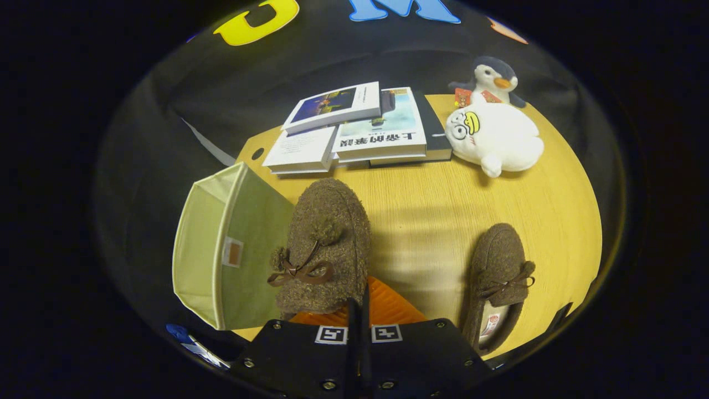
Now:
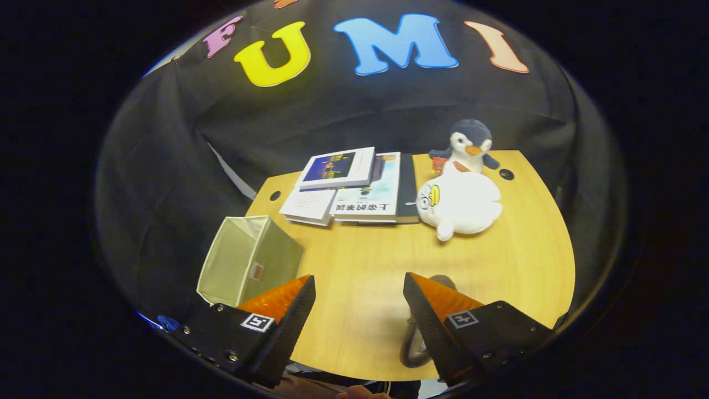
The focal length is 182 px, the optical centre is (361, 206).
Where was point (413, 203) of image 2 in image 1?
[442, 134]
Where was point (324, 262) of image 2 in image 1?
hidden
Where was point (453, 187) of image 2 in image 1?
[490, 115]
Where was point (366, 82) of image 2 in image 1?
[362, 27]
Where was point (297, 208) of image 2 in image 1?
[285, 154]
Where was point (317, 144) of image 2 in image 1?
[307, 92]
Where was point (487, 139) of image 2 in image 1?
[514, 76]
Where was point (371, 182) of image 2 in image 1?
[383, 113]
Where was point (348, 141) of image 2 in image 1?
[341, 83]
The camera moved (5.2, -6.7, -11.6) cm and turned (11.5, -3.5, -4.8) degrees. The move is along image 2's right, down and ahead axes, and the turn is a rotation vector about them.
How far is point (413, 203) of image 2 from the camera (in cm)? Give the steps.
Same point in image 1: (442, 134)
Lens distortion: too large to triangulate
Estimated depth ≈ 41.9 cm
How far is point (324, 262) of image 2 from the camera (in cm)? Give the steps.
Same point in image 1: hidden, so can't triangulate
Estimated depth ≈ 43.4 cm
